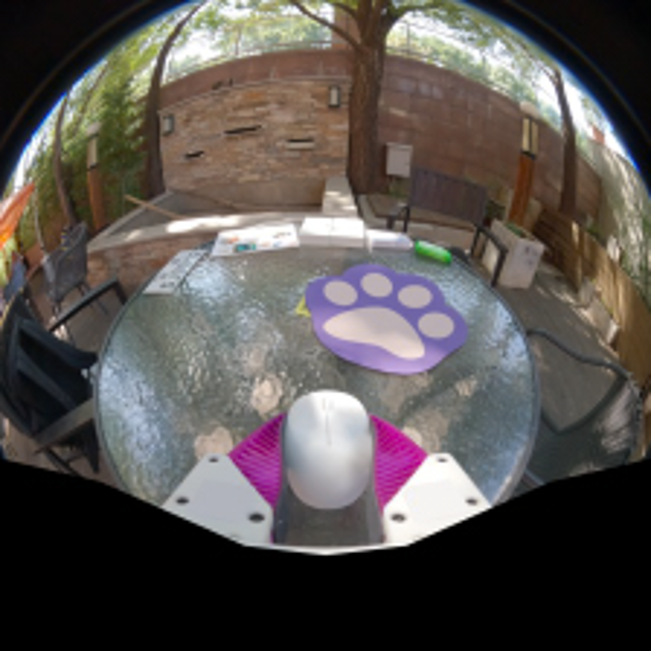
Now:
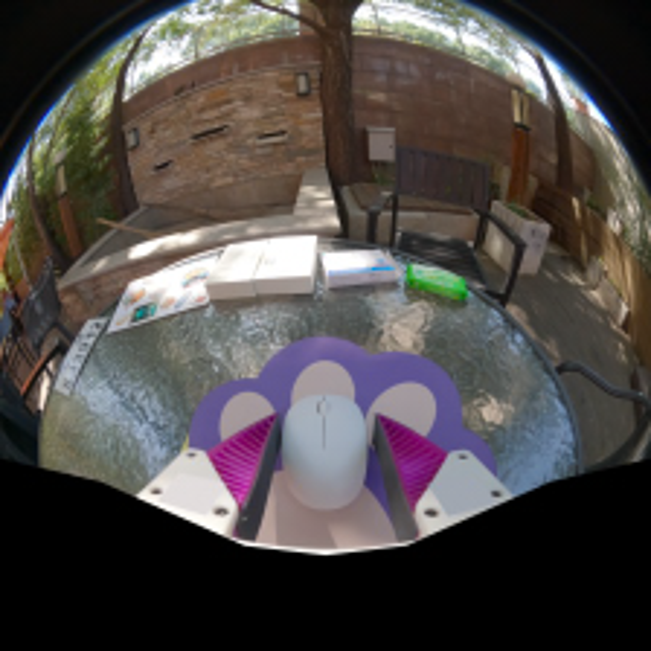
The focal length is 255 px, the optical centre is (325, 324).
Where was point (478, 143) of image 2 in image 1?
[487, 167]
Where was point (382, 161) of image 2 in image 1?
[397, 176]
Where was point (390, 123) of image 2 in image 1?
[409, 141]
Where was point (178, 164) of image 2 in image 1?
[209, 155]
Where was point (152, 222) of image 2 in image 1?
[178, 206]
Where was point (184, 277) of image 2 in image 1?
[272, 232]
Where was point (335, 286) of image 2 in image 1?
[376, 246]
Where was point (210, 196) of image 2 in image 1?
[236, 189]
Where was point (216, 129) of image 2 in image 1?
[250, 128]
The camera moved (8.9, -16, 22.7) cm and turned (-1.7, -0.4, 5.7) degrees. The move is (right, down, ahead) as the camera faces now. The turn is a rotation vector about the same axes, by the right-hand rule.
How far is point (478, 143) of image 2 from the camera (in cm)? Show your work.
Same point in image 1: (487, 167)
Lens distortion: too large to triangulate
Estimated depth ≈ 224.2 cm
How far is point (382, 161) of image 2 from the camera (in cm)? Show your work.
Same point in image 1: (397, 176)
Lens distortion: too large to triangulate
Estimated depth ≈ 253.8 cm
